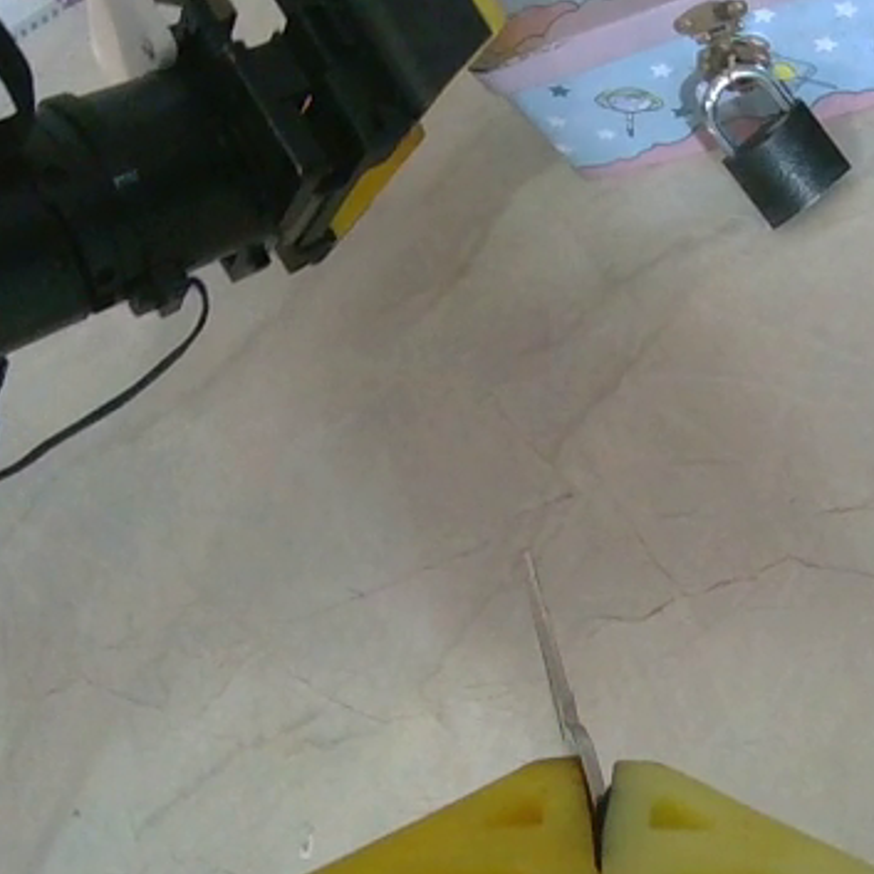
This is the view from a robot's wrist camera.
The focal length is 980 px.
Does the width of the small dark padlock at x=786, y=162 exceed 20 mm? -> yes
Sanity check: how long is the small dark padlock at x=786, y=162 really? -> 49 mm
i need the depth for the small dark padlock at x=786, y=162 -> 303 mm
